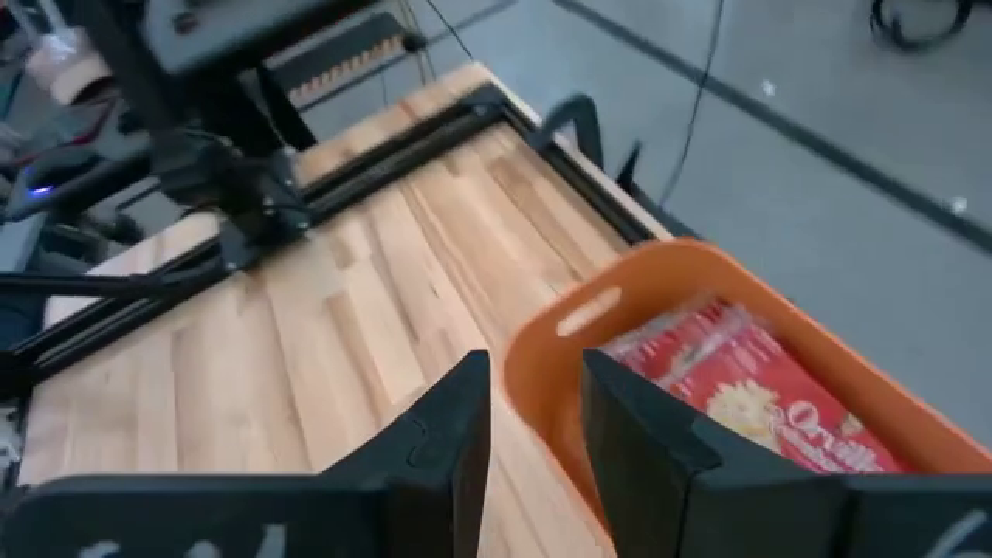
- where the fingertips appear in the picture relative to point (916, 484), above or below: above
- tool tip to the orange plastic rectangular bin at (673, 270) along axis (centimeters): 26.6
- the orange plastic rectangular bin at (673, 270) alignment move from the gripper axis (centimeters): right: 12.8, then down: 7.1
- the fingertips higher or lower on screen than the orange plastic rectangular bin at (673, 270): lower
